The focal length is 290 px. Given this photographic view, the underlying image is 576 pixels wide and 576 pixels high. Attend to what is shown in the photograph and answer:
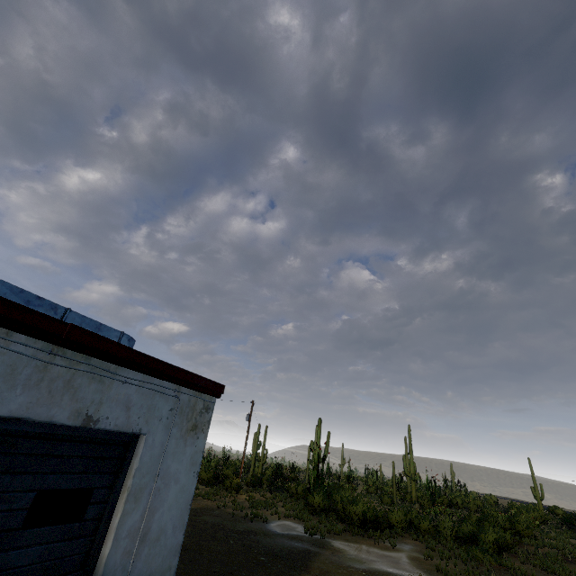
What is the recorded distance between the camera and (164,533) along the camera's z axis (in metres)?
4.35

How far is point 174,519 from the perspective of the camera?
4531 mm

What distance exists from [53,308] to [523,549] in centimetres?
3206

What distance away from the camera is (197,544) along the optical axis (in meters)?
11.4

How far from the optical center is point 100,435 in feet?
12.5

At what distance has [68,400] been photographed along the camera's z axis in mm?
3418

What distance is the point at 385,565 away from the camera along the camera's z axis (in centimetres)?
1285

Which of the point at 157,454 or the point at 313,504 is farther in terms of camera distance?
the point at 313,504

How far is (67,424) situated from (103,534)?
5.31 feet

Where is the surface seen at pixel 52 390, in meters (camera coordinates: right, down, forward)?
(-2.69, 1.17, 3.29)

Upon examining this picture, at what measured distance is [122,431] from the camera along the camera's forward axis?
3.96 meters

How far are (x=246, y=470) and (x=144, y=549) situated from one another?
62355mm

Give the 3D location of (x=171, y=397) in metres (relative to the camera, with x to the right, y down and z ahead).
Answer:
(-1.92, 1.80, 4.74)

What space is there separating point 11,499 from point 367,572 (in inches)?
534

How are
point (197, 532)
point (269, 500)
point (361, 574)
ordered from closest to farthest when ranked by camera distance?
1. point (361, 574)
2. point (197, 532)
3. point (269, 500)

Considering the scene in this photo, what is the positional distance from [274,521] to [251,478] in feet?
43.6

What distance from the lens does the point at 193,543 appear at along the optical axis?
11.5m

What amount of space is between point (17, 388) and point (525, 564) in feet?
84.7

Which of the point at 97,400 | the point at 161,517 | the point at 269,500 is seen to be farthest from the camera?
the point at 269,500

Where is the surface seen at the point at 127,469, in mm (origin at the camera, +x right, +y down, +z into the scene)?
(-2268, 2561, 4066)

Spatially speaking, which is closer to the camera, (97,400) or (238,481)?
(97,400)

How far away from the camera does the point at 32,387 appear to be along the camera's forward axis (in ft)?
10.3
